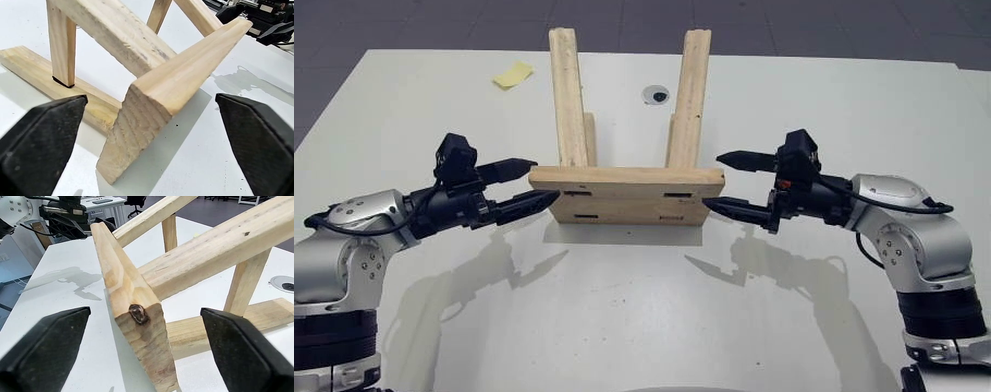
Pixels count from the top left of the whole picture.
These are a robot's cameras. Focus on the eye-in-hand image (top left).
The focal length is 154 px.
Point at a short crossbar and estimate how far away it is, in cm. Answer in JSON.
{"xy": [61, 43], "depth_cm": 16.0}
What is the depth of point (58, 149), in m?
0.077
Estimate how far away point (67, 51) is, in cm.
16.4
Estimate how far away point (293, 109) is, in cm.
35.9
